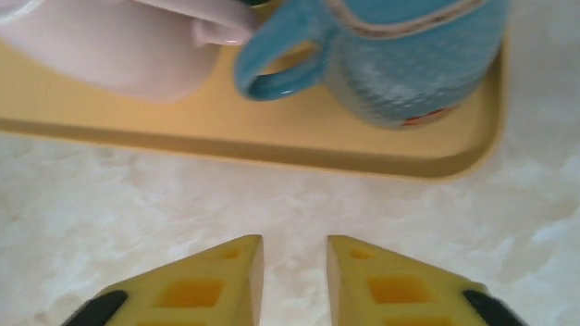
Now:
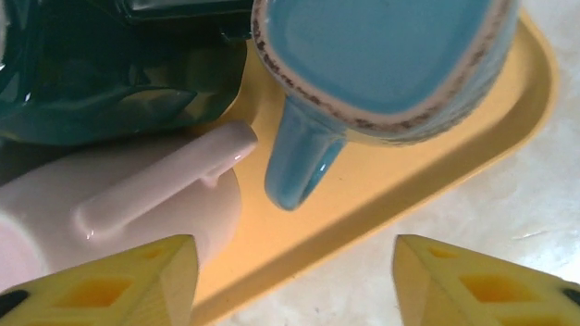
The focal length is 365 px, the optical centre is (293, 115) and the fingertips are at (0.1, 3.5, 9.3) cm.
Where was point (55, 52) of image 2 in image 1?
out of view
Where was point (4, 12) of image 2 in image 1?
out of view
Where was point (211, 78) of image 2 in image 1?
out of view
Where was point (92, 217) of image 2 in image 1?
out of view
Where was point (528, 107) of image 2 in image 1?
[457, 163]
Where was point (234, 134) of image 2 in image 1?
[243, 15]
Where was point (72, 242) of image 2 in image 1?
out of view
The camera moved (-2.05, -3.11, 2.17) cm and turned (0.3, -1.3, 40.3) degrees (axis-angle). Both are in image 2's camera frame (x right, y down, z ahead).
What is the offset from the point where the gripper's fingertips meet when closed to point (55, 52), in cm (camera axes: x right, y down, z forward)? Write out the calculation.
In image 1: out of view, so can't triangulate
Depth by eye ≈ 10.3 cm
Right of the camera = (x - centre x) * depth / focal length = (55 - 293) * 10.3 / 365 = -6.7 cm
Down from the camera = (y - centre y) * depth / focal length = (52 - 115) * 10.3 / 365 = -1.8 cm
Offset = (right, down, depth) - fingertips = (-6.7, -1.8, 10.3) - (0.1, 3.5, 9.3) = (-6.8, -5.3, 1.0) cm
Between the fingers? no
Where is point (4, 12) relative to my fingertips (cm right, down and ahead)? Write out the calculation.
In image 1: out of view, so can't triangulate
Depth by eye ≈ 9.5 cm
Right of the camera ≈ -7.7 cm
Down from the camera ≈ -2.7 cm
Offset = (right, down, depth) - fingertips = (-7.7, -2.7, 9.5) - (0.1, 3.5, 9.3) = (-7.8, -6.2, 0.2) cm
Between the fingers? no
